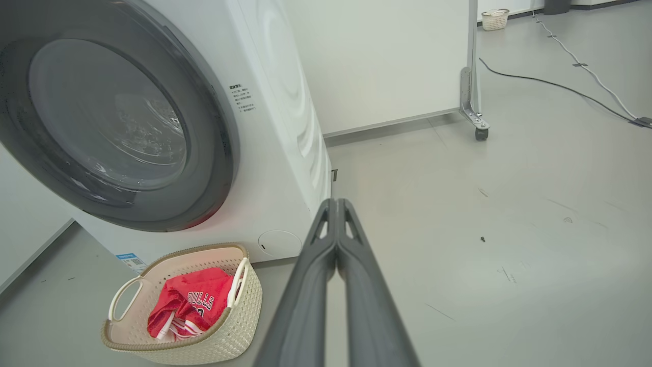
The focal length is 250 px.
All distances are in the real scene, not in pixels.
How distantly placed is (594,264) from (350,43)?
0.913 m

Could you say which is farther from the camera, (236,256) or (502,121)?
(502,121)

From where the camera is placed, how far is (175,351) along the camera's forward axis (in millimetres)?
444

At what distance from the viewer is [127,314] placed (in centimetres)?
52.3

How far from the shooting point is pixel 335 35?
0.860 meters

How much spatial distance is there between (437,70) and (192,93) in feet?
2.892

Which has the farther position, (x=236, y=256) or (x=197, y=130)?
(x=236, y=256)

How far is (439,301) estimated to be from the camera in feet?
1.620

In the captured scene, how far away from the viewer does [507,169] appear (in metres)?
0.723

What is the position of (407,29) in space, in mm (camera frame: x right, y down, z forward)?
(287, -601, 837)

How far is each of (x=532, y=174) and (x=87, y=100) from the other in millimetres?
1045

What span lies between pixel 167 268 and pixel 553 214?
0.929 metres

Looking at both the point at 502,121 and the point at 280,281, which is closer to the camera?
the point at 280,281

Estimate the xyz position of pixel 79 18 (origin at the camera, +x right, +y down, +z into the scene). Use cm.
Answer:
(-33.1, -25.3, 31.4)

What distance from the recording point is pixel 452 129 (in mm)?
983

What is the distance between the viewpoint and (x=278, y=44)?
0.557m

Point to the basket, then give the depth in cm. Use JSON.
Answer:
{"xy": [213, 336], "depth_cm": 43.0}

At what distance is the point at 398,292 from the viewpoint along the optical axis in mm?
533
